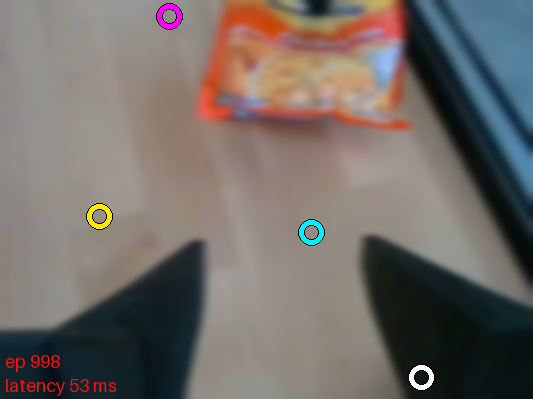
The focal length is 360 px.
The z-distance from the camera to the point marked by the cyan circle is 241 millimetres.
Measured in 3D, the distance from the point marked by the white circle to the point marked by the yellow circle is 194 millimetres.
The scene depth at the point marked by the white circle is 77 millimetres.
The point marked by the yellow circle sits 214 millimetres from the camera.
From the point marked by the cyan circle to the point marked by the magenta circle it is 200 millimetres.
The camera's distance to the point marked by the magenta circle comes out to 279 millimetres.
